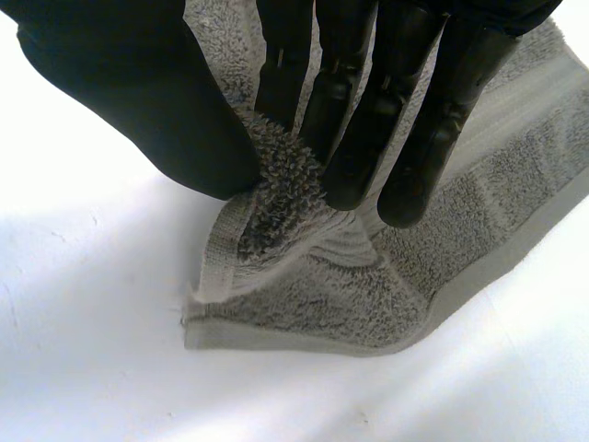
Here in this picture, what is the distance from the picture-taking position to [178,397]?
20.1 centimetres

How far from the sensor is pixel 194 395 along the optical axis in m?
0.202

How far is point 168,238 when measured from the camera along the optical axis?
213 millimetres
